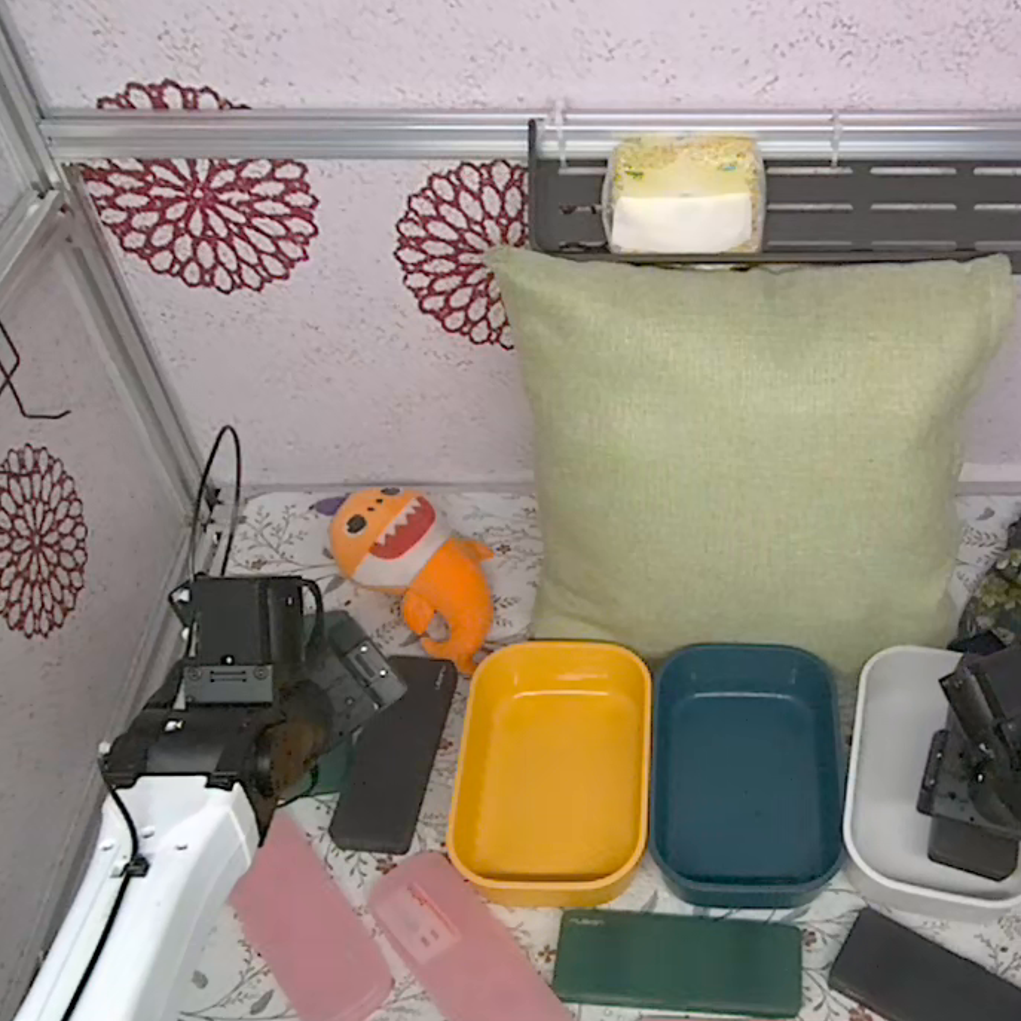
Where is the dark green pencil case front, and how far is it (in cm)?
(728, 963), 89.5 cm
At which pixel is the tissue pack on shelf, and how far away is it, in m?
(666, 196), 0.922 m
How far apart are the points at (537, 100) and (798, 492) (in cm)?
40.0
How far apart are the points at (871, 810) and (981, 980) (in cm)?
17.0
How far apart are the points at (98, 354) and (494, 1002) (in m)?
0.735
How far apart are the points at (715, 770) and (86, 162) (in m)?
0.773
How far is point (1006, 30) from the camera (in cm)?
90.5
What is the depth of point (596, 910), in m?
0.928
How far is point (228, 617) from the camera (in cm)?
62.3
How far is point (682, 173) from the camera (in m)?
0.925
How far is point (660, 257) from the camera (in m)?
0.922
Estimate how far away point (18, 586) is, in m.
0.953
